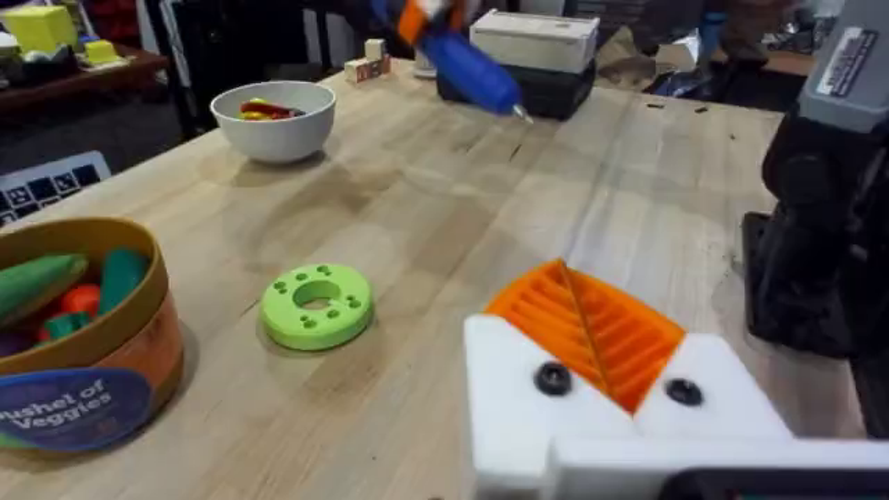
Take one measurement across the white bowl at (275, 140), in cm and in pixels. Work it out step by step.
Actual span ≈ 13.2 cm
Edges: (217, 121), (332, 121)
Apparent span = 332 - 217 = 115 px
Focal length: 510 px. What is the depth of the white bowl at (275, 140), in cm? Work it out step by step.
Depth = focal length × actual span / apparent span = 510 × 13.2 / 115 = 58.5 cm
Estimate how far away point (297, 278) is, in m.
0.43
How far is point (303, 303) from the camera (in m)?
0.42
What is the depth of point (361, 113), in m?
0.80
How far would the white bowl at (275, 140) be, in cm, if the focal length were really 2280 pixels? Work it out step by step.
Depth = focal length × actual span / apparent span = 2280 × 13.2 / 115 = 261.7 cm
